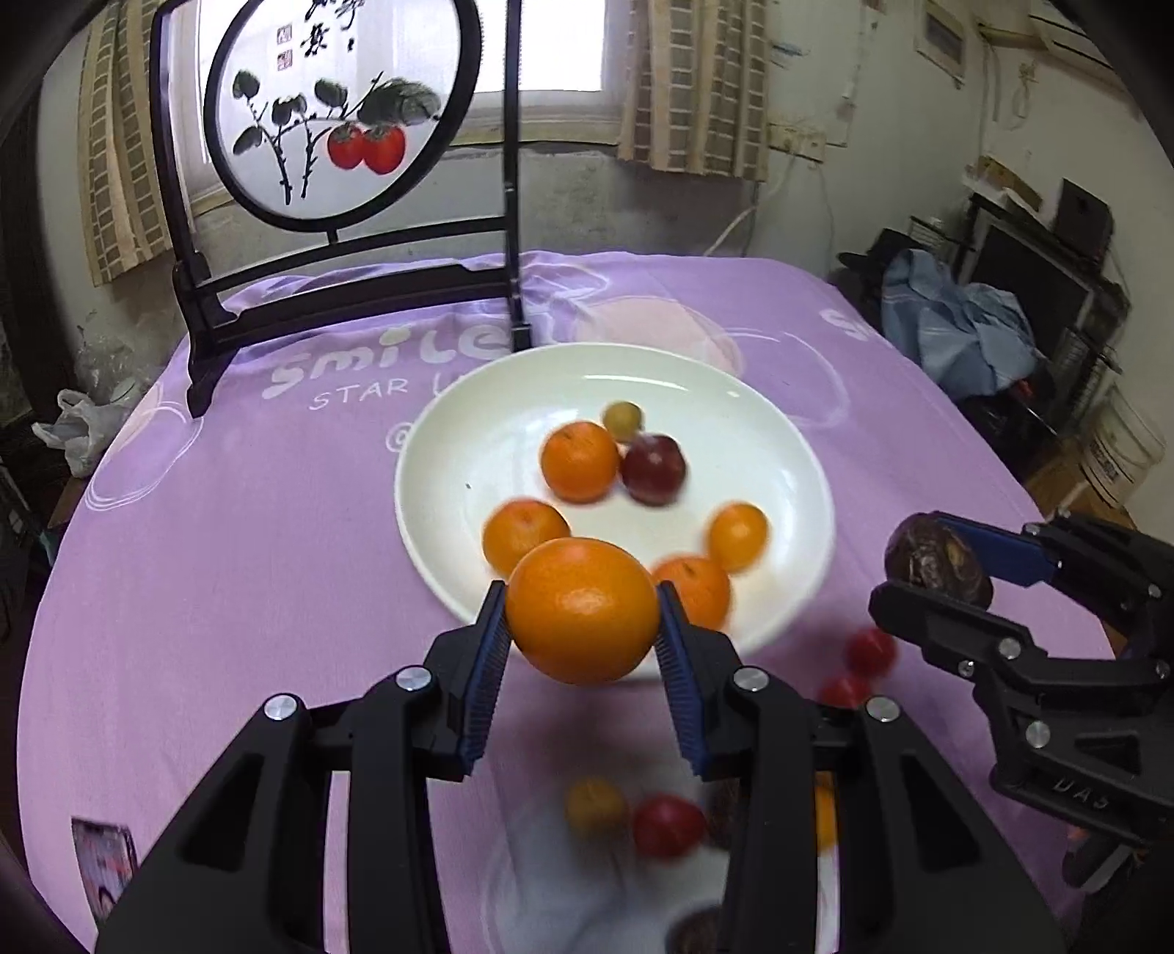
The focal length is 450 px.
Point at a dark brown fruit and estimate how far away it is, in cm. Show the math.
Pixel: (654, 468)
Edge pixels: (639, 501), (669, 437)
Size in pixels = √((669 - 639)² + (501 - 437)²) = 71 px
True size ≈ 4.0 cm
Depth = focal length · true size / size in pixels = 450 · 4.0 / 71 = 25.4 cm
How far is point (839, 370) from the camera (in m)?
0.383
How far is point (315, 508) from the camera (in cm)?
25.6
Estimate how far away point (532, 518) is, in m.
0.212
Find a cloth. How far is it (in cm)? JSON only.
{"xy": [234, 561], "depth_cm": 22.2}
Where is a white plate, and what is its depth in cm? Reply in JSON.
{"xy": [470, 452], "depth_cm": 28.4}
